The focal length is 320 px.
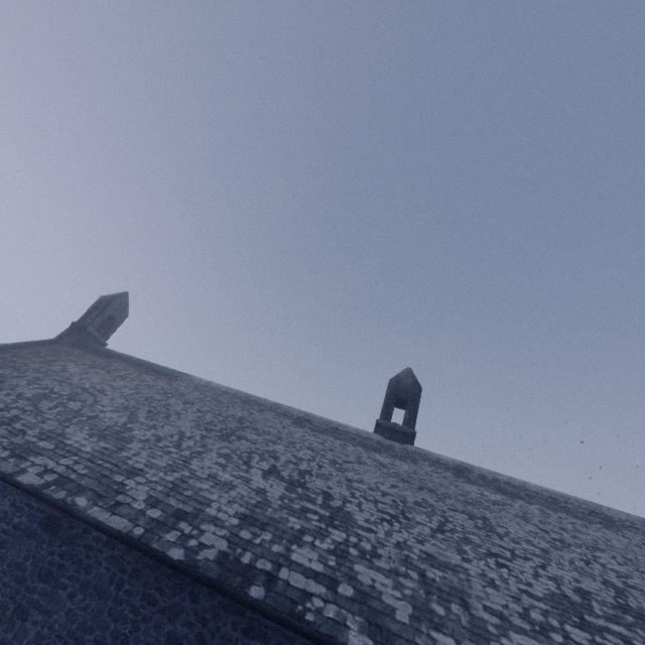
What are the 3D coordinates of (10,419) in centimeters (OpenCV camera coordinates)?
(-1052, 328, 1088)

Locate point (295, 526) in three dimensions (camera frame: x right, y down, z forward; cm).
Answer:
(-72, 547, 864)

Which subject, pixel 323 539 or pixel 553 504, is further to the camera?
pixel 553 504

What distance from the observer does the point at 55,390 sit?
43.7 ft

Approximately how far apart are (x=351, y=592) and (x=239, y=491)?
404 cm

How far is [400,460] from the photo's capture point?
44.5 ft

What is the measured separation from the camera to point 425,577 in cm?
791

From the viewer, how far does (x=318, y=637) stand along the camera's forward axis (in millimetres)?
6129

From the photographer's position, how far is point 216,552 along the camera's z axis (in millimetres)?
7453

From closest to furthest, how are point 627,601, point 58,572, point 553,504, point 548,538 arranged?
point 58,572 → point 627,601 → point 548,538 → point 553,504

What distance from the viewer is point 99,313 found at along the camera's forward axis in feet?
65.5

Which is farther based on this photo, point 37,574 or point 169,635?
point 37,574

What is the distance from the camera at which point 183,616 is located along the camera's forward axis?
21.8ft

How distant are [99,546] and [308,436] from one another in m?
7.83

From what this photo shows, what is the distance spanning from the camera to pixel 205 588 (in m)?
6.90

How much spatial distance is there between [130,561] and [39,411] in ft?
25.0

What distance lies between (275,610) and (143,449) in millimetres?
6645

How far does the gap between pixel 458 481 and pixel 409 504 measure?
3281 millimetres

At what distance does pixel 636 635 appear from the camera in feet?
24.3

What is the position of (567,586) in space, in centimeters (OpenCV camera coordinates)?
(646, 693, 848)

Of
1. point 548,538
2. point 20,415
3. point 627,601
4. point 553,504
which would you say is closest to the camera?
point 627,601

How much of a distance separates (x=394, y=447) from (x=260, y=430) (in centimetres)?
590

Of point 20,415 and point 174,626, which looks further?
point 20,415
